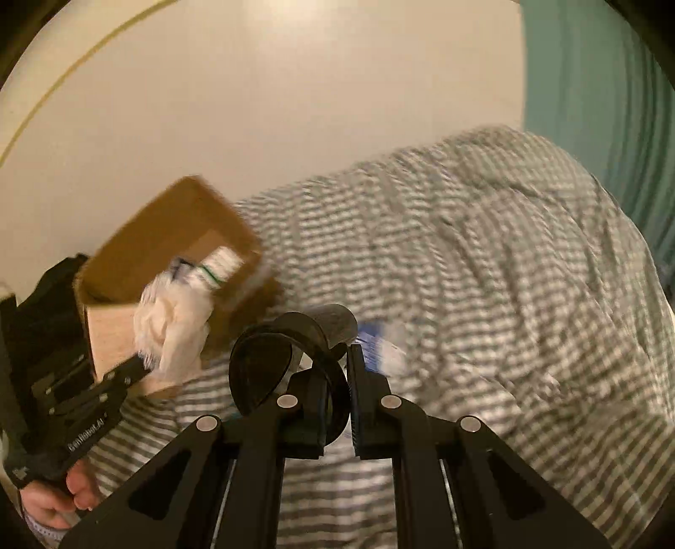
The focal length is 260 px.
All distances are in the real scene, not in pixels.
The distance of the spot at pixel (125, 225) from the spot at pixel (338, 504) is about 19 inches.
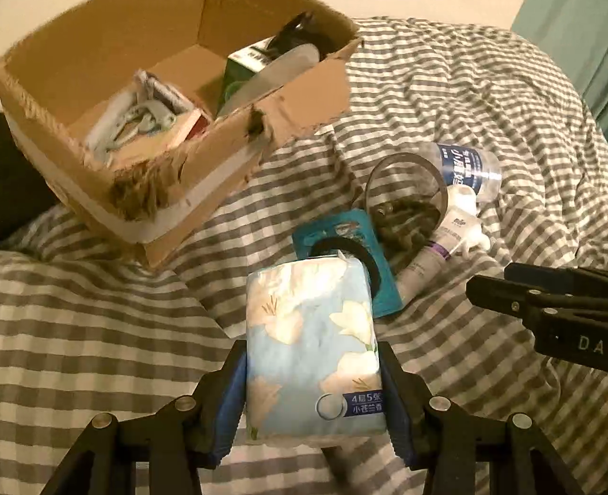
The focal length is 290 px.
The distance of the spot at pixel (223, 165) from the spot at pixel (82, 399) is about 6 inches.
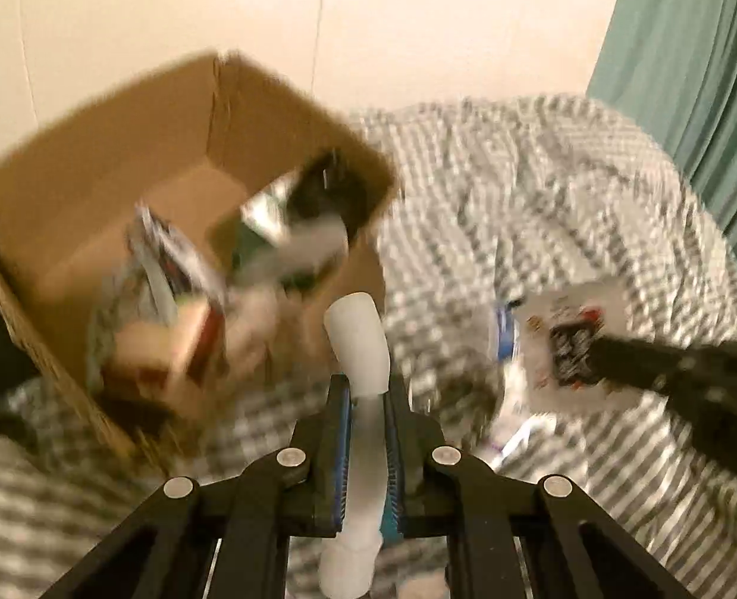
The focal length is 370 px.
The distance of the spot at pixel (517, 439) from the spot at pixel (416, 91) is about 22 inches.
